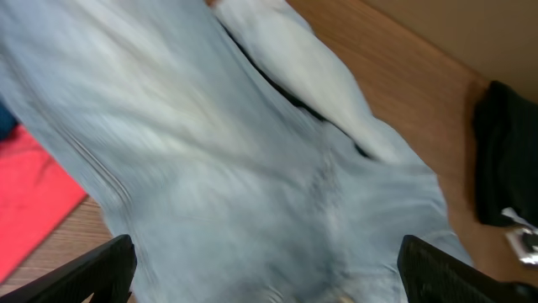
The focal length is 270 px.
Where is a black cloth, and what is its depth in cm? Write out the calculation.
Pixel: (505, 121)
Edge pixels: (505, 85), (505, 225)
Size in the image = 225 − 85 = 140 px
Actual size ≈ 25.2 cm
Depth = focal length × actual size / size in the image = 270 × 25.2 / 140 = 48.6 cm
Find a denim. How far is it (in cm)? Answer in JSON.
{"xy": [266, 217], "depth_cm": 29.6}
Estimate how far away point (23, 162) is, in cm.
22.6
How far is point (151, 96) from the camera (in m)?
0.256
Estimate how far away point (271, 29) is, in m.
0.308
